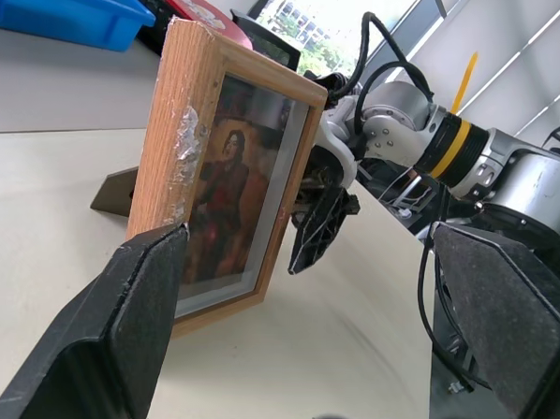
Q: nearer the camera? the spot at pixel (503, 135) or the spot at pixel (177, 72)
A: The spot at pixel (177, 72).
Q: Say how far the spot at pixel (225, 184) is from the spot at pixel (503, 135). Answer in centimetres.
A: 23.7 cm.
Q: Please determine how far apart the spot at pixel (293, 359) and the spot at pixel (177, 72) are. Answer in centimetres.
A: 21.4 cm.
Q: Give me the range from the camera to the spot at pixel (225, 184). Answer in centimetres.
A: 20.4 cm.
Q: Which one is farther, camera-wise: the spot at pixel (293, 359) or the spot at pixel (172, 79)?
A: The spot at pixel (293, 359).
